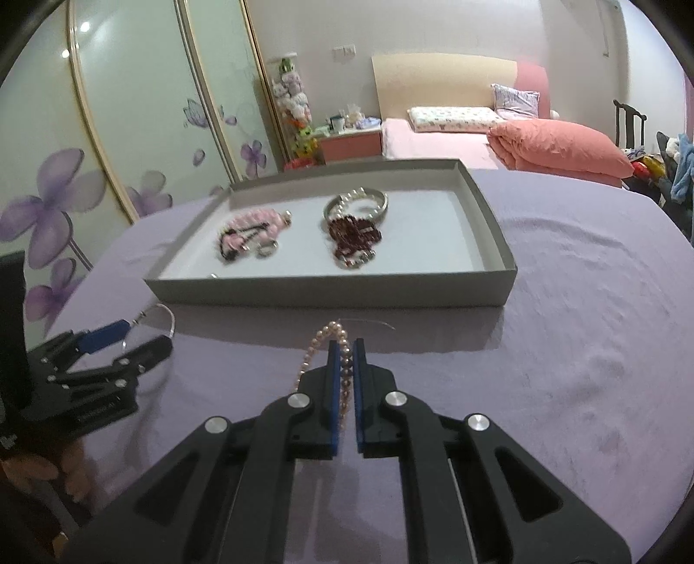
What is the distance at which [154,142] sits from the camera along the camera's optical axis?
819 millimetres

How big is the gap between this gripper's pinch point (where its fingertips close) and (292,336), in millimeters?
62

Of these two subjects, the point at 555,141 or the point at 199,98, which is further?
the point at 199,98

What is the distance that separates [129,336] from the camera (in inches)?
8.16

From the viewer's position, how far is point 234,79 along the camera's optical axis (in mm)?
1277

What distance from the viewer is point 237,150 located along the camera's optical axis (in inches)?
56.50

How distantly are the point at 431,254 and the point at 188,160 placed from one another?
1347 mm

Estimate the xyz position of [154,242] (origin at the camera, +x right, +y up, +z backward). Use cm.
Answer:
(-32.0, 6.8, -35.7)

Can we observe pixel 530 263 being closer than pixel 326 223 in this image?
Yes

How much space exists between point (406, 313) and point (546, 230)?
0.589 feet

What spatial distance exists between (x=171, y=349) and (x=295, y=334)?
0.320 feet

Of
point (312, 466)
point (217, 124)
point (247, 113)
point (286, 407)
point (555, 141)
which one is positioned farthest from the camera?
point (247, 113)

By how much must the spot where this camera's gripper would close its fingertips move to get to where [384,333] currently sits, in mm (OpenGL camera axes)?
(23, 4, -38)

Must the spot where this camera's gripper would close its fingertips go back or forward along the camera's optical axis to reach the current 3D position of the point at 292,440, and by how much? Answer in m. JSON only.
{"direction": "back", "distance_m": 0.068}

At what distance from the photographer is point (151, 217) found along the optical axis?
47.0 centimetres

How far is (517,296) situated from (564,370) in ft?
0.215

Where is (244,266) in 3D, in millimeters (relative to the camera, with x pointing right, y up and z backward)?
(-99, 17, -247)

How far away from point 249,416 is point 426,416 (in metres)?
0.118

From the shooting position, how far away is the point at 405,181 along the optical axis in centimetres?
30.0

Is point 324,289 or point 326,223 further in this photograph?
point 326,223

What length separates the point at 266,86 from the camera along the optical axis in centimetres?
162.1

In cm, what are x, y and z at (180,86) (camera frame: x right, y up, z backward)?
(-84.6, 100.3, -87.7)

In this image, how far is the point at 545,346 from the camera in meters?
0.132

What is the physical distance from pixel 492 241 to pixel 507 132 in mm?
1165

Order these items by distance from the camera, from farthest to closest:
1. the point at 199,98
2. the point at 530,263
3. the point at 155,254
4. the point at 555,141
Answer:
1. the point at 199,98
2. the point at 555,141
3. the point at 155,254
4. the point at 530,263

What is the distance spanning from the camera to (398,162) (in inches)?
11.66

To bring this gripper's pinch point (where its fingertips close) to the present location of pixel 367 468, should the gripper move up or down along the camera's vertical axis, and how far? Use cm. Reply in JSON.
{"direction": "down", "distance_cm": 5.6}
